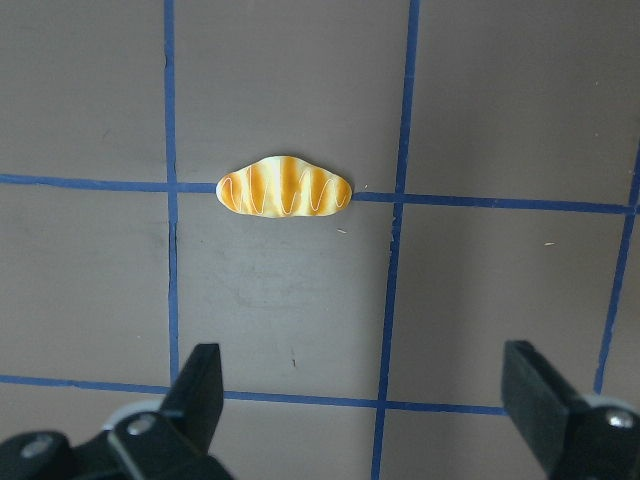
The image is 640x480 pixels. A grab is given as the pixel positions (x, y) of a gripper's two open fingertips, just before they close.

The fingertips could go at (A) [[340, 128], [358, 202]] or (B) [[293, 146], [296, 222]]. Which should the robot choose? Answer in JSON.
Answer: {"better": "B", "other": "slips"}

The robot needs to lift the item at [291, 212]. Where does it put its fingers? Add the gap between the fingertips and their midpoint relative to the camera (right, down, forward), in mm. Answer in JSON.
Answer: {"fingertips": [[284, 145], [287, 224]], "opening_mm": 81, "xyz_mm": [-43, -55, 482]}

